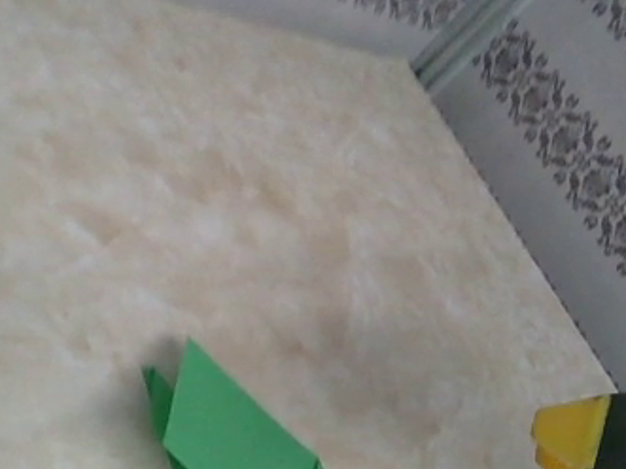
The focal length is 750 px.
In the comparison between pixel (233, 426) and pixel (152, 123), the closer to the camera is pixel (233, 426).
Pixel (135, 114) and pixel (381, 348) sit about 242 mm from each other.
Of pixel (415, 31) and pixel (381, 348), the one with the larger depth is pixel (415, 31).
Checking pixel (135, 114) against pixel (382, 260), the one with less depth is pixel (135, 114).
